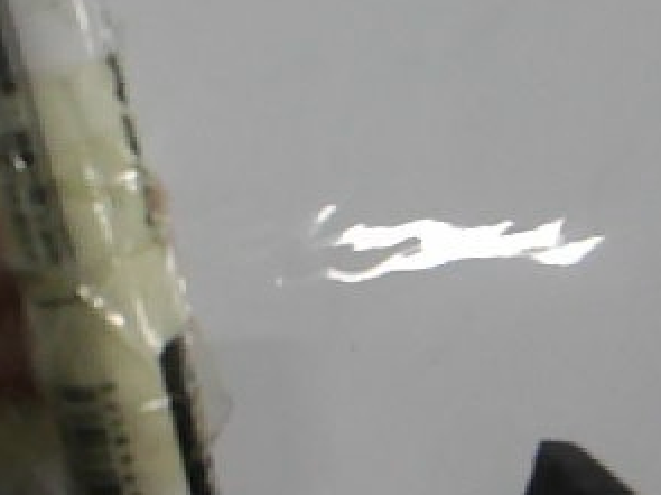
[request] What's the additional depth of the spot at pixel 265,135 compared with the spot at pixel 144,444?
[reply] 1.3 inches.
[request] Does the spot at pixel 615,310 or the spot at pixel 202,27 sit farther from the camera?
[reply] The spot at pixel 615,310.
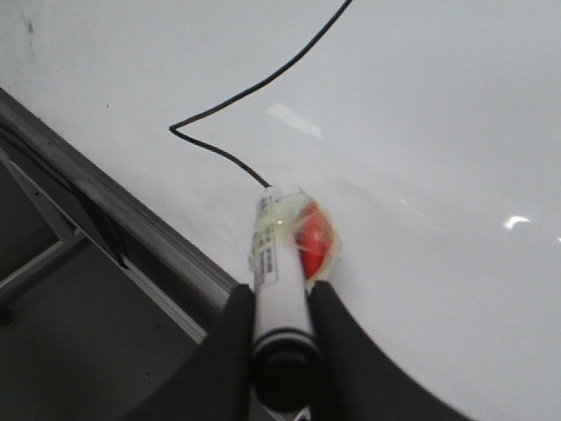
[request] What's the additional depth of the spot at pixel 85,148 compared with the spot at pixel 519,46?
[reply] 5.1 inches.
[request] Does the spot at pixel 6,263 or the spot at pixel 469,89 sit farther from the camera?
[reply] The spot at pixel 6,263.
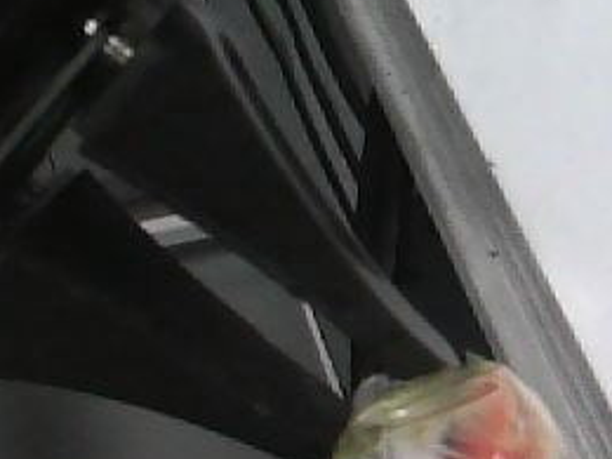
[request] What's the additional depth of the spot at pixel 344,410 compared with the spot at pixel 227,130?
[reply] 1.0 inches.
